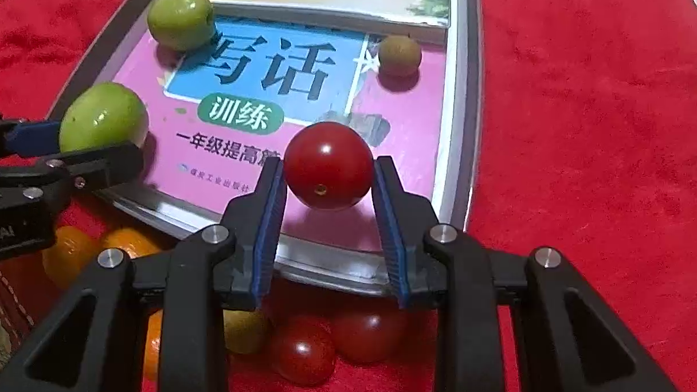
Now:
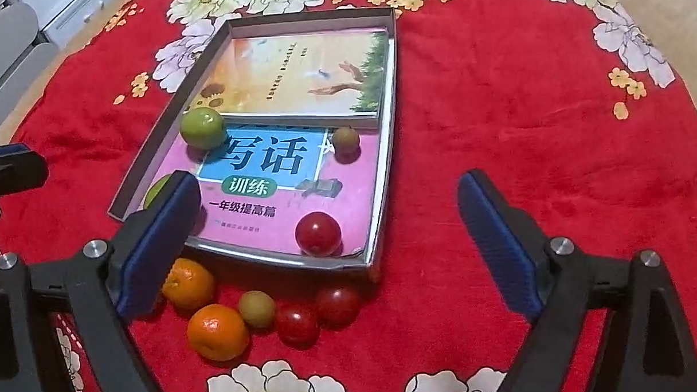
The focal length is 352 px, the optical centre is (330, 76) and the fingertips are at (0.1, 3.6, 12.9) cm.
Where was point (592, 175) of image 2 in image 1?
[695, 166]
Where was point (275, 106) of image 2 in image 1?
out of view
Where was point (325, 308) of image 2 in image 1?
[348, 339]
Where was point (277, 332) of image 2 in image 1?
[270, 362]
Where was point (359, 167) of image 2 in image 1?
[416, 99]
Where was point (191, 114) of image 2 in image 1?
out of view
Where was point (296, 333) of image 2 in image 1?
[300, 369]
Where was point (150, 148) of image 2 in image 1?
[105, 46]
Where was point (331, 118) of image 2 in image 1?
[376, 20]
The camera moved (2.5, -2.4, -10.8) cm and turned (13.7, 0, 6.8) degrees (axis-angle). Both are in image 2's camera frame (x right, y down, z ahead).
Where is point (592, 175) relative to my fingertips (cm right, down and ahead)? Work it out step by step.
In image 1: (695, 166)
Lens distortion: too large to triangulate
Estimated depth ≈ 21.3 cm
Right of the camera ≈ 20.6 cm
Down from the camera ≈ 7.8 cm
Offset = (right, down, depth) - fingertips = (20.6, 7.8, 21.3) - (0.1, 3.6, 12.9) = (20.5, 4.2, 8.4) cm
Between the fingers? no
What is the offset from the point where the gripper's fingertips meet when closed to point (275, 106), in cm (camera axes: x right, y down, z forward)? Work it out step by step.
In image 1: out of view, so can't triangulate
Estimated depth ≈ 33.9 cm
Right of the camera = (x - centre x) × depth / focal length = (275 - 330) × 33.9 / 352 = -5.3 cm
Down from the camera = (y - centre y) × depth / focal length = (106 - 76) × 33.9 / 352 = 2.9 cm
Offset = (right, down, depth) - fingertips = (-5.3, 2.9, 33.9) - (0.1, 3.6, 12.9) = (-5.4, -0.7, 21.0) cm
Between the fingers? no
